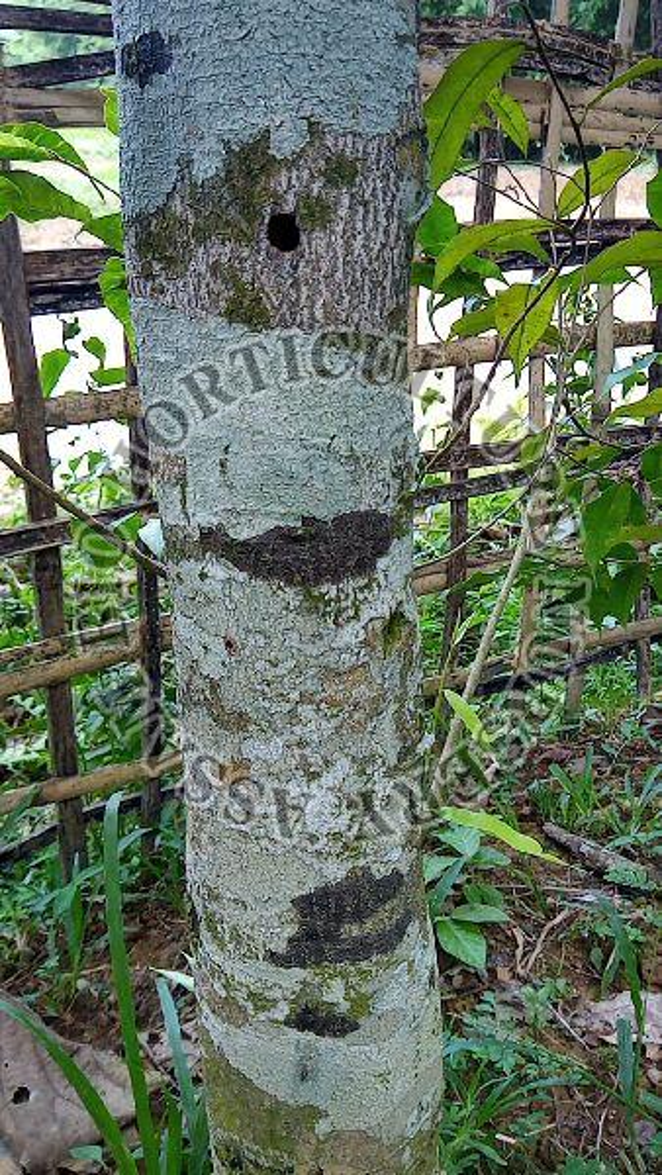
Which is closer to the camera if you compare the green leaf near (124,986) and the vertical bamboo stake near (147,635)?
The green leaf
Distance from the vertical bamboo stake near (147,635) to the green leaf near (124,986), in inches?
27.2 inches
